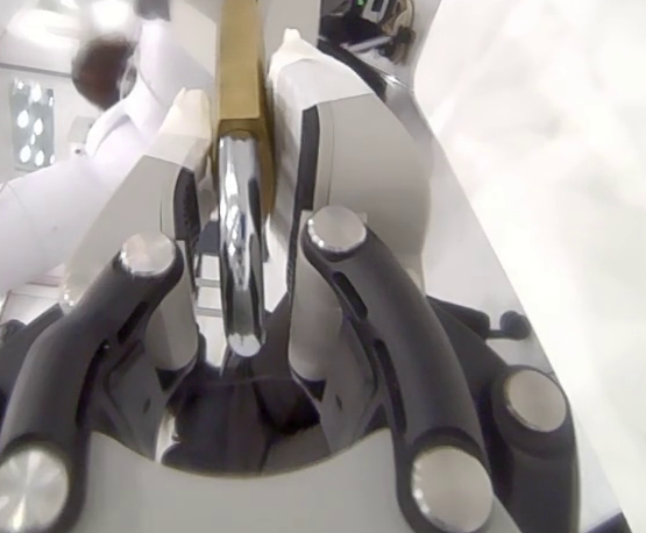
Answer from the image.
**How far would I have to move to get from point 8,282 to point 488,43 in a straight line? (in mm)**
That's roughly 450 millimeters.

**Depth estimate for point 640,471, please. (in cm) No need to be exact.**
It's 30 centimeters away.

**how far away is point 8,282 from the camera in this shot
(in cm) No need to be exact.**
About 48 centimeters from the camera.

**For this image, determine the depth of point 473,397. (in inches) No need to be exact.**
It's 3 inches away.

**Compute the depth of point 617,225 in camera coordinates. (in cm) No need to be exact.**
30 centimeters.

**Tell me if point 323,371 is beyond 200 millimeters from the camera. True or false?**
false

